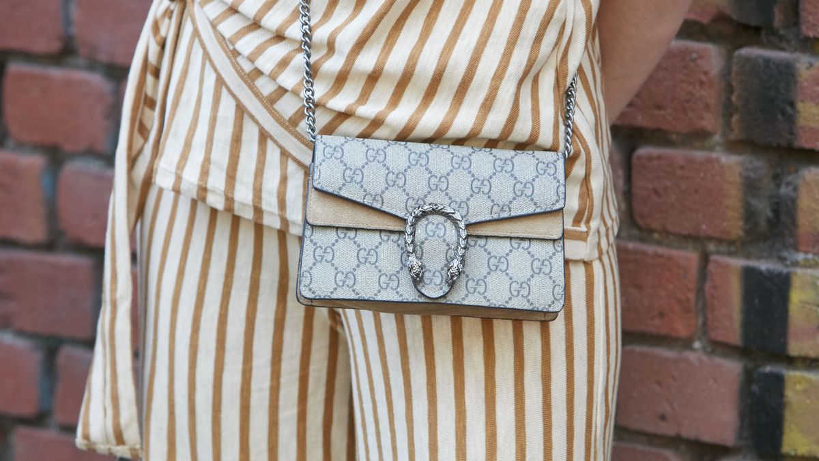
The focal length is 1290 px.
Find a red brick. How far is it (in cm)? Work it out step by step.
Pixel: (699, 194)
Opposite edges: (631, 184), (767, 202)
Span in pixels = sqrt((767 - 631)^2 + (202 - 184)^2) = 137 px
Physical span ≈ 12.3 cm
Distance from the camera = focal length * physical span / span in pixels = 1290 * 12.3 / 137 = 115.8 cm
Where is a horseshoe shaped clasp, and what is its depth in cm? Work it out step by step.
Pixel: (410, 245)
Opposite edges: (434, 203), (435, 298)
Span in pixels = sqrt((435 - 434)^2 + (298 - 203)^2) = 95 px
Physical span ≈ 6.0 cm
Distance from the camera = focal length * physical span / span in pixels = 1290 * 6.0 / 95 = 81.5 cm
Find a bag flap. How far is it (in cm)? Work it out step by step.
Pixel: (437, 178)
Opposite edges: (311, 178), (562, 195)
Span in pixels = sqrt((562 - 311)^2 + (195 - 178)^2) = 252 px
Physical span ≈ 16.0 cm
Distance from the camera = focal length * physical span / span in pixels = 1290 * 16.0 / 252 = 81.9 cm
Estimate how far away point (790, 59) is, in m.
1.096
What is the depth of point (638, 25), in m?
0.942
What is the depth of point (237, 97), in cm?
88.3
